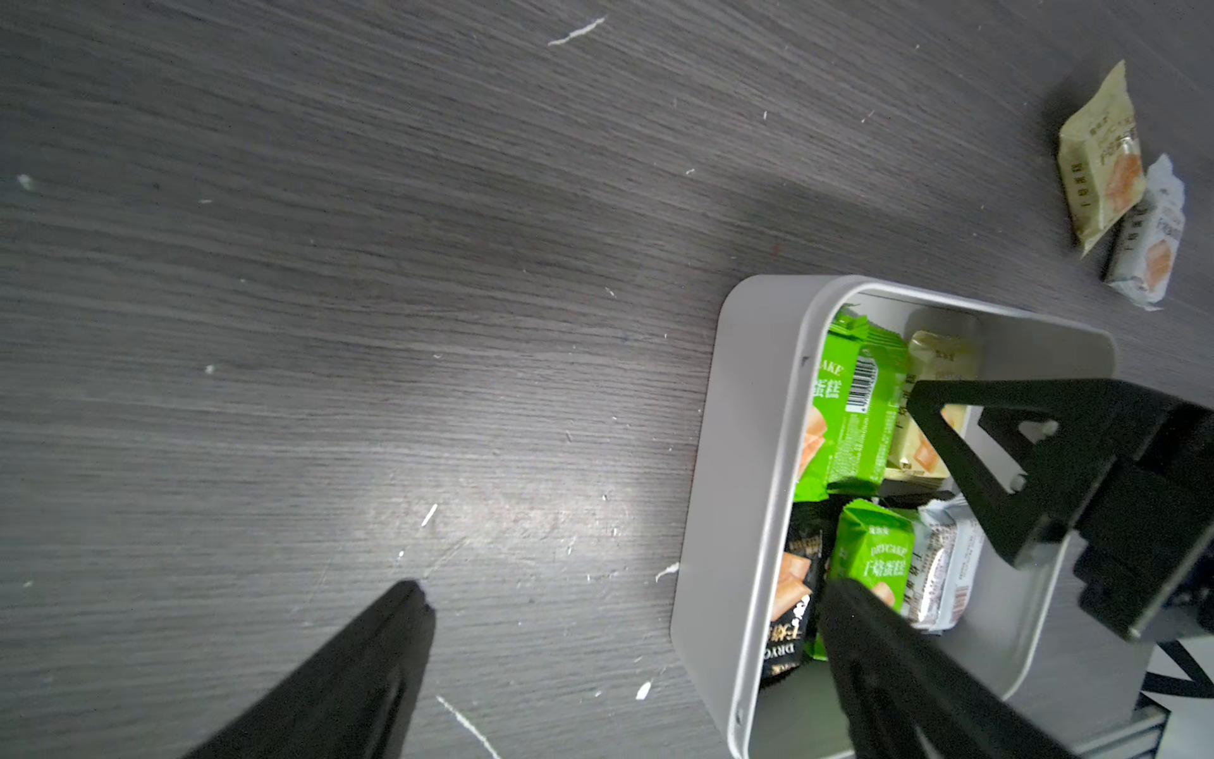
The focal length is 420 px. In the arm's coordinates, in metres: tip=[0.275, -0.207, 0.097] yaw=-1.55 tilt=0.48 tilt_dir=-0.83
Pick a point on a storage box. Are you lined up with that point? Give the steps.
Storage box: pixel (778, 312)
Where the gripper would land: (535, 471)
Error right in the picture ≈ 0.080 m
Error up in the picture ≈ 0.059 m
Picture right, in the arm's axes = (cos(yaw), sin(yaw)) = (cos(-1.55), sin(-1.55)) = (0.021, -1.000)
Picture up, in the arm's axes = (-sin(yaw), cos(yaw)) = (1.000, 0.021)
Move = error right × picture right + error up × picture up = 0.080 × (0.021, -1.000) + 0.059 × (1.000, 0.021) = (0.061, -0.079) m
Target = tip + move = (0.275, -0.207) + (0.061, -0.079) = (0.336, -0.286) m
Length of the move = √(0.061² + (-0.079)²) = 0.100 m
Lined up (within 0.02 m)? 0.100 ≥ 0.02, so no
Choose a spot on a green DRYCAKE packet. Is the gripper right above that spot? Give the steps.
Green DRYCAKE packet: pixel (874, 539)
Where the gripper would land: (535, 471)
Error right in the picture ≈ 0.151 m
Error up in the picture ≈ -0.042 m
Picture right, in the arm's axes = (cos(yaw), sin(yaw)) = (cos(-1.55), sin(-1.55)) = (0.021, -1.000)
Picture up, in the arm's axes = (-sin(yaw), cos(yaw)) = (1.000, 0.021)
Move = error right × picture right + error up × picture up = 0.151 × (0.021, -1.000) + (-0.042) × (1.000, 0.021) = (-0.039, -0.152) m
Target = tip + move = (0.275, -0.207) + (-0.039, -0.152) = (0.236, -0.359) m
Length of the move = √((-0.039)² + (-0.152)²) = 0.157 m
Lined up (within 0.02 m)? 0.157 ≥ 0.02, so no
